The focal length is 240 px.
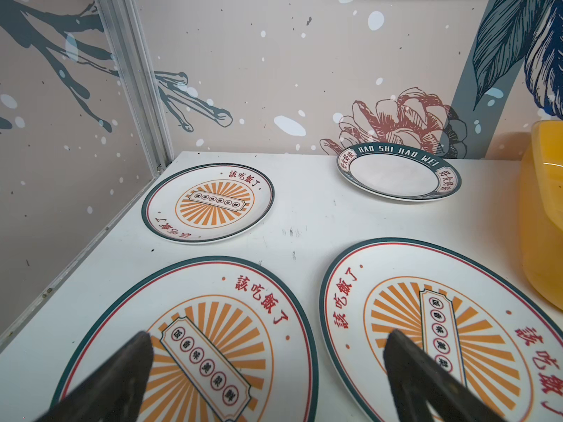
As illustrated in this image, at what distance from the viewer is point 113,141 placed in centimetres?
37.9

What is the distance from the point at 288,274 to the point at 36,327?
0.234 meters

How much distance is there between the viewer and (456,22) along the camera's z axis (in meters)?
0.368

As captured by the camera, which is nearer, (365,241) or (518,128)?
(365,241)

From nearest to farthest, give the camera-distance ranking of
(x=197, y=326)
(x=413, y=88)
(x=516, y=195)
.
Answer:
(x=197, y=326) → (x=516, y=195) → (x=413, y=88)

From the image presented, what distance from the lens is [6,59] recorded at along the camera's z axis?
0.230 m

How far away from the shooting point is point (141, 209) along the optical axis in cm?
33.2

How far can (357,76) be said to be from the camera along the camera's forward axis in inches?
16.21

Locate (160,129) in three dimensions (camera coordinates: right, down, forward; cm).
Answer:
(-24.4, -15.5, 46.2)

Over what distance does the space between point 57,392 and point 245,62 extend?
1.461ft

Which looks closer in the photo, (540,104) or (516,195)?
(516,195)

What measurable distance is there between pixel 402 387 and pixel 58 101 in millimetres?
431

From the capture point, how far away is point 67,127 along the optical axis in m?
0.299

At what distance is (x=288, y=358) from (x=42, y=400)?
7.08 inches

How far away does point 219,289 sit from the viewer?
0.228m

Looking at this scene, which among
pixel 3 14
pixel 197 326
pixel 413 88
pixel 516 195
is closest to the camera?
pixel 197 326

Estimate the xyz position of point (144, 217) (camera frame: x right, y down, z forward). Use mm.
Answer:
(-175, 7, 293)

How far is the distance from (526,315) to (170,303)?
30.3cm

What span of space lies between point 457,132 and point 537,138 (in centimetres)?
13.1

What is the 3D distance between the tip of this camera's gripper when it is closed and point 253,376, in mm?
105

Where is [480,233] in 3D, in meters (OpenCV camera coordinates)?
(0.239, 0.025, 0.303)

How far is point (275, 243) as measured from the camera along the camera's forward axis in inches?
11.28

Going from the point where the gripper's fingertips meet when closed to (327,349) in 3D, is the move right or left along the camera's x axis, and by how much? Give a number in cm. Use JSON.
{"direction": "right", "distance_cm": 4.0}

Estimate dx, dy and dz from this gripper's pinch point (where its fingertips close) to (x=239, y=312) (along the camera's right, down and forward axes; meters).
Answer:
(-0.031, 0.037, 0.118)

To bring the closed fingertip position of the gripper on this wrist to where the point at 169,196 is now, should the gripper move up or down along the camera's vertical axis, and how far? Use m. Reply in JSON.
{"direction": "up", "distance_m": 0.069}

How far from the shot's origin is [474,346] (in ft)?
0.650

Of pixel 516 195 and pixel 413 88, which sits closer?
pixel 516 195
